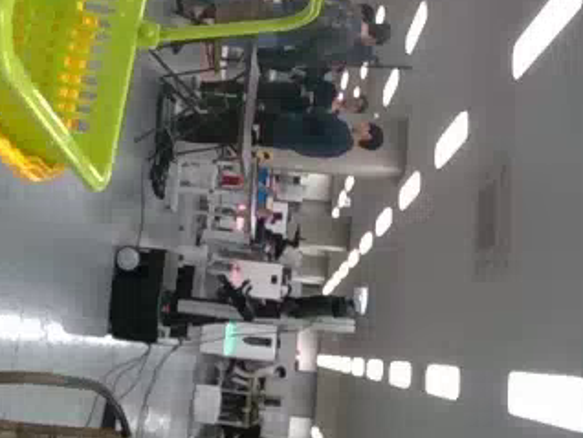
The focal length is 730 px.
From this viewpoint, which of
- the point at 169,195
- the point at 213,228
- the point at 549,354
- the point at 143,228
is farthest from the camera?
the point at 213,228

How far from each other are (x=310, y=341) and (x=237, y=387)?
95.7 cm

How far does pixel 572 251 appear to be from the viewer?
4.332 meters

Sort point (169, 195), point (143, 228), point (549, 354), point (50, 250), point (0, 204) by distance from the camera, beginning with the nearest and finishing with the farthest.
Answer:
1. point (0, 204)
2. point (50, 250)
3. point (549, 354)
4. point (143, 228)
5. point (169, 195)

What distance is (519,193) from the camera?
5.251 meters

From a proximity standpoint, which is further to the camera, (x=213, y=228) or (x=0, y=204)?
(x=213, y=228)

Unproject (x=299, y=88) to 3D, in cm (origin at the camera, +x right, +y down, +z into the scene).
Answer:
(5.9, -105.5, 581.6)

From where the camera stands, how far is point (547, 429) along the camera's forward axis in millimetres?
4497

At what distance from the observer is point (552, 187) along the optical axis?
4688mm

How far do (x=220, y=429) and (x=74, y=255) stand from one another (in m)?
4.469

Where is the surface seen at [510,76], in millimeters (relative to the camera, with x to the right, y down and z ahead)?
(1632, -1086, 5576)

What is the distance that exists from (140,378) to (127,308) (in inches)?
52.86

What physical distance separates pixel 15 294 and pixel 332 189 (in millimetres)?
5134

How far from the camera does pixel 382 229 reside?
7917 millimetres

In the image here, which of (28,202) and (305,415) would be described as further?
(305,415)

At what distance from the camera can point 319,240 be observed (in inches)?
305.22

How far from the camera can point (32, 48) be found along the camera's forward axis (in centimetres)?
53.8

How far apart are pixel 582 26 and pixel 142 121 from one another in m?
2.850

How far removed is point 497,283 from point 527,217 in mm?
684

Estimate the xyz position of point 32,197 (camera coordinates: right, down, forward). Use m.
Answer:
(-1.100, -0.092, 2.971)

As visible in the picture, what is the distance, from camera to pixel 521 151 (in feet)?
17.286

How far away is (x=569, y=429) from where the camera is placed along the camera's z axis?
418.6 cm
